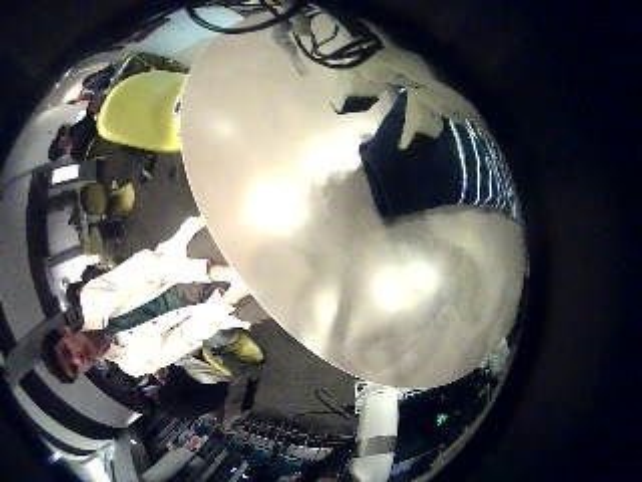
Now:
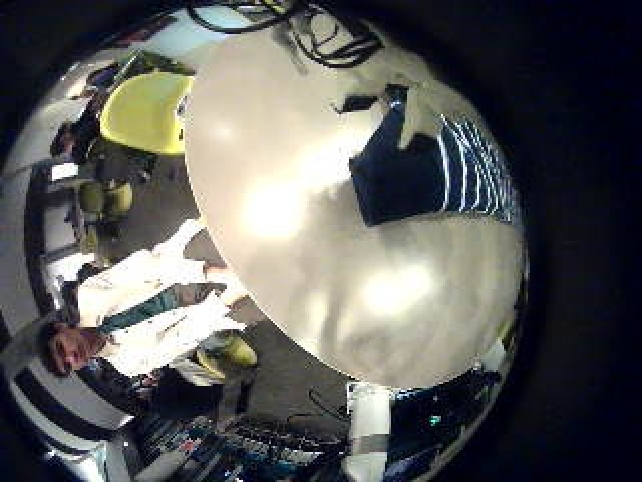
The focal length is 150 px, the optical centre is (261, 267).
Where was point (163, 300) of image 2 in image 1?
[166, 300]
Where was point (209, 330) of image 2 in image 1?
[214, 329]
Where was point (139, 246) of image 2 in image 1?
[142, 246]
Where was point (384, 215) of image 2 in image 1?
[396, 207]
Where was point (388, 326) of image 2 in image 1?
[398, 325]
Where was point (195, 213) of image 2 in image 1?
[196, 211]
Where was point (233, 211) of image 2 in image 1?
[234, 207]
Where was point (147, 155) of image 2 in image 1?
[147, 155]
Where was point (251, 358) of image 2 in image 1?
[257, 355]
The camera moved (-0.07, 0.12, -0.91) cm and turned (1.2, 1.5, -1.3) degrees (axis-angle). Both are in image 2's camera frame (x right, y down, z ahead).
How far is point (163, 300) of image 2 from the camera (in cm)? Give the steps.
Match in image 1: (166, 300)
Lens distortion: too large to triangulate
Depth ≈ 52.1 cm
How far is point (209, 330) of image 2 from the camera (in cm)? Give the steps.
Match in image 1: (214, 329)
Lens distortion: small
Without the rotation = (214, 329) rotated by (-1.2, -1.5, 1.3) degrees = (208, 332)
Parallax in y = 332 - 330 = 2 px, too small to triangulate
Depth ≈ 54.5 cm
